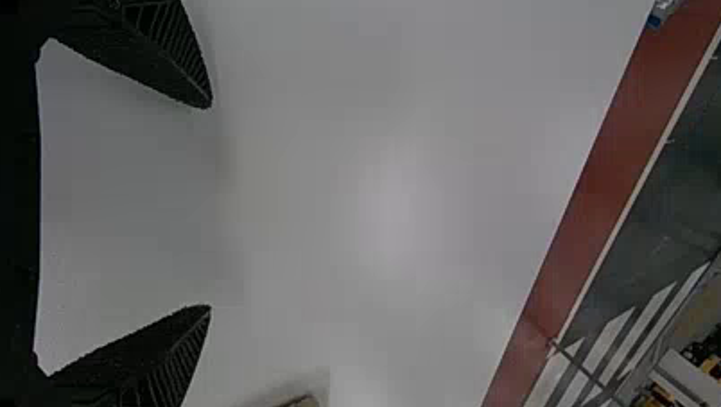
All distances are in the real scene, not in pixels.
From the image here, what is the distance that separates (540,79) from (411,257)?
17.2 cm

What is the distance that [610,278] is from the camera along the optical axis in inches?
125.14

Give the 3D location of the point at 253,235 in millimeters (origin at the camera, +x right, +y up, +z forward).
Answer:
(-64, -20, 236)

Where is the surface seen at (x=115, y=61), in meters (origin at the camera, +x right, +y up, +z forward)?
(-0.085, 0.049, 0.135)

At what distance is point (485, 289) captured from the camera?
423 mm

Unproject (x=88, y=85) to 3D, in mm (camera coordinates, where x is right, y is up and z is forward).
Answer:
(-111, 49, 160)

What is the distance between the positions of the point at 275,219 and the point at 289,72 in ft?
0.29

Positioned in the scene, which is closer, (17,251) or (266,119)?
(17,251)

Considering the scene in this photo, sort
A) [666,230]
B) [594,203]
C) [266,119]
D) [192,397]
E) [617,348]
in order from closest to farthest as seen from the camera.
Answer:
[266,119], [192,397], [594,203], [666,230], [617,348]

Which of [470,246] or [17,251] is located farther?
[470,246]

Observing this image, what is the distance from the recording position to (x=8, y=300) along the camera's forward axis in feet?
0.29

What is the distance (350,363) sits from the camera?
361 millimetres

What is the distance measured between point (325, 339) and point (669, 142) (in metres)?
2.97

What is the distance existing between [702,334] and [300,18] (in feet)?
32.03

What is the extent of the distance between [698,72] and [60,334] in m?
3.01

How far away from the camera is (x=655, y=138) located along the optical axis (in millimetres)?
2348

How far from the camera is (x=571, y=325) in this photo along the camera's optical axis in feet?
10.70

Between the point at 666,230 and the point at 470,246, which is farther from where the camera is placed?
the point at 666,230

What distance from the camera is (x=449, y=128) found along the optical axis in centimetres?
27.2

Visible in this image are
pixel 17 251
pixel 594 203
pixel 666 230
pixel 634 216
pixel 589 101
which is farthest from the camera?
pixel 666 230

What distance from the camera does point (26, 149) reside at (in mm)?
92

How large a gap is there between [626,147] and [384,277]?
246.4 cm

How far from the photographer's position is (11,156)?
90mm
